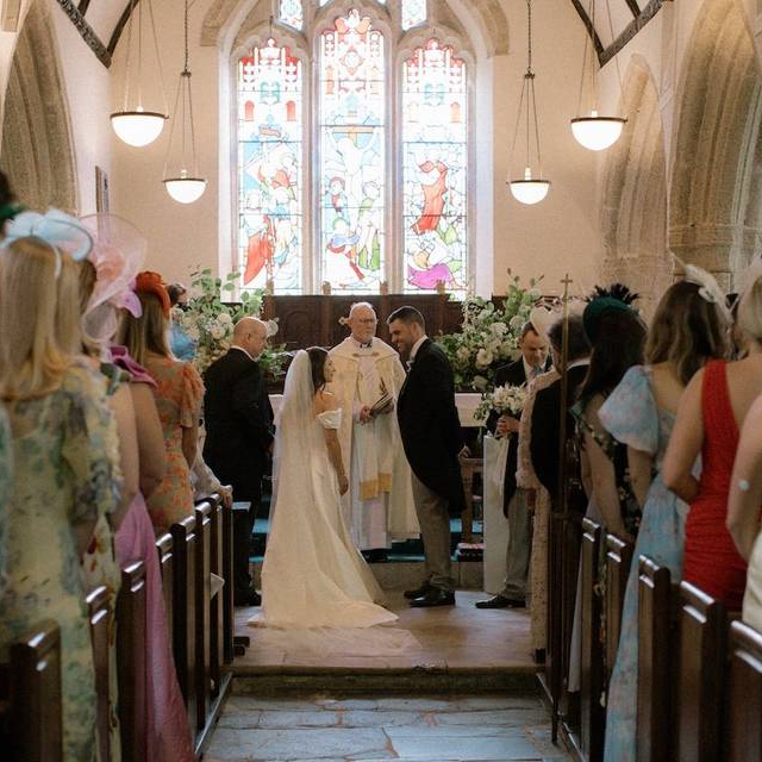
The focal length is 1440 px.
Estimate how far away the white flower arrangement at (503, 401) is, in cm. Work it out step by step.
Edges: (476, 406), (525, 397)
Physical span ≈ 23.2 cm
Span in the image = √((525 - 476)² + (406 - 397)²) = 50 px
Distance = focal length · physical span / span in the image = 1440 · 23.2 / 50 = 668.2 cm
